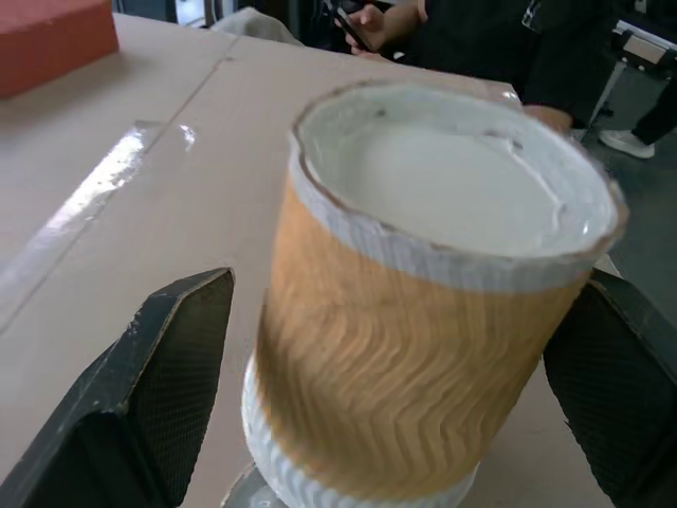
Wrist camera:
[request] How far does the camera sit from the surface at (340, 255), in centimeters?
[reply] 6.1 cm
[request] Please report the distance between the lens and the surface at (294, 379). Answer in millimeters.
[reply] 75 mm
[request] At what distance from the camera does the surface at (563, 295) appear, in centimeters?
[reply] 6.5 cm
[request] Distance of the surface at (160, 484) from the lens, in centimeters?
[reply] 6.3 cm
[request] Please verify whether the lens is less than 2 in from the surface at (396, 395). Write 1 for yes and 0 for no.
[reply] 0
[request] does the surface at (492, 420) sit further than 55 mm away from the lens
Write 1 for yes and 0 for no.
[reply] 1
